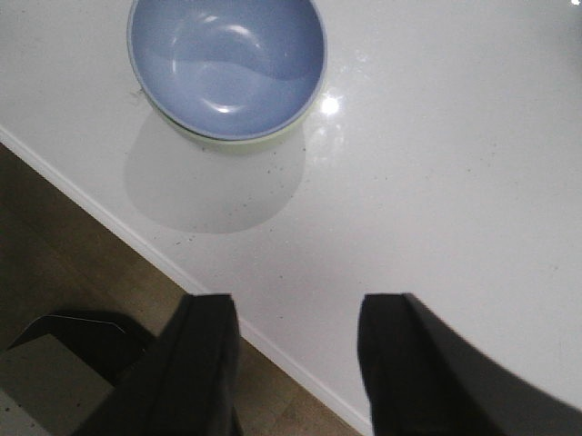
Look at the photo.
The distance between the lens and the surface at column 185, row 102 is 349 millimetres.
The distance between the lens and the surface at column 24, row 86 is 370 millimetres.
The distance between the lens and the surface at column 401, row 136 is 378 millimetres.
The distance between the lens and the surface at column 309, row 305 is 327 millimetres.
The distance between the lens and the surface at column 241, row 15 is 363 millimetres.
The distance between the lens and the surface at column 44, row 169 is 348 millimetres.
